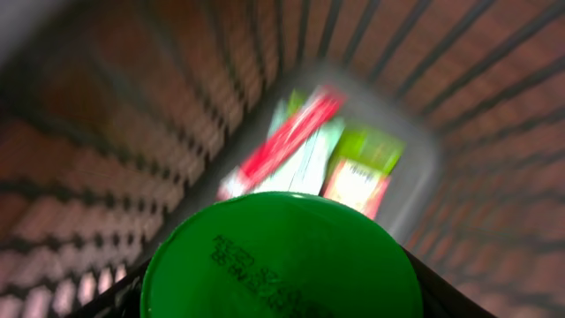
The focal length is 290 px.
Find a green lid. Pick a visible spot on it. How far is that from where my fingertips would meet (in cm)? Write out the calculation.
Where the fingertips would meet: at (280, 261), depth ~ 9.5 cm
Green lid: at (279, 254), depth ~ 7.5 cm
Ahead = object depth - fingertip depth = 7.5 - 9.5 = -2.0 cm
Right of the fingertips ~ 0.0 cm
Down from the fingertips ~ -0.9 cm
Total distance = sqrt(ahead**2 + right**2 + down**2) = sqrt((-2.0)**2 + 0.0**2 + (-0.9)**2) = 2.2 cm
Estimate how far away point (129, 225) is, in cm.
25.8
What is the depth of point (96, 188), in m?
0.194
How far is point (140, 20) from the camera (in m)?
0.145
